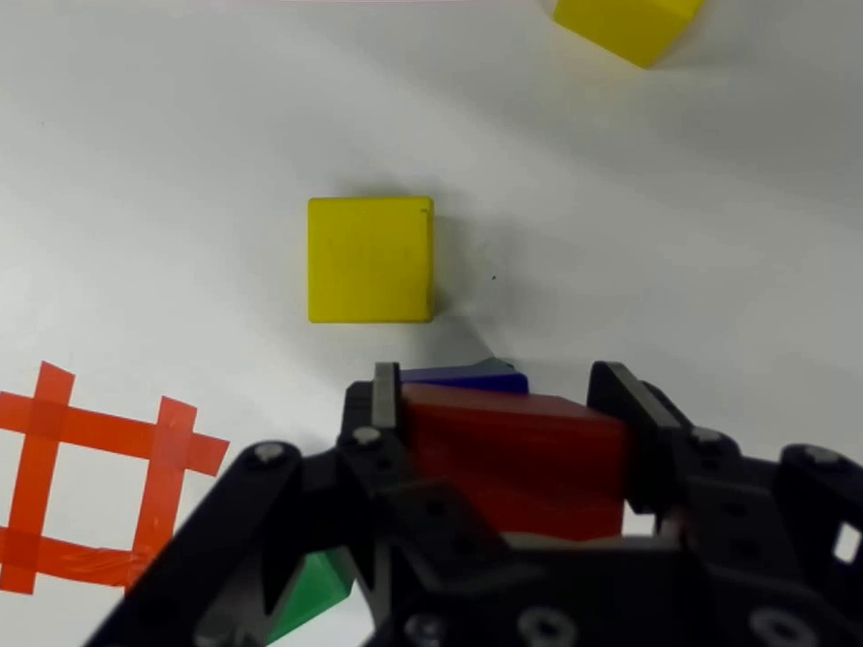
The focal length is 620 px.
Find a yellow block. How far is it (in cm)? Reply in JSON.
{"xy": [633, 28], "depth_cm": 25.4}
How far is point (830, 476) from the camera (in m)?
0.112
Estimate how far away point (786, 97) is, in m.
0.274
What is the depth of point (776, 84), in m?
0.274
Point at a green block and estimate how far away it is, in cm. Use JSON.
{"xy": [322, 589], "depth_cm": 24.1}
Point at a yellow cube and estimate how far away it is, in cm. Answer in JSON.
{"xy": [369, 232], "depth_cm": 23.9}
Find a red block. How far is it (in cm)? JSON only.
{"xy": [529, 452], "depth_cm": 14.2}
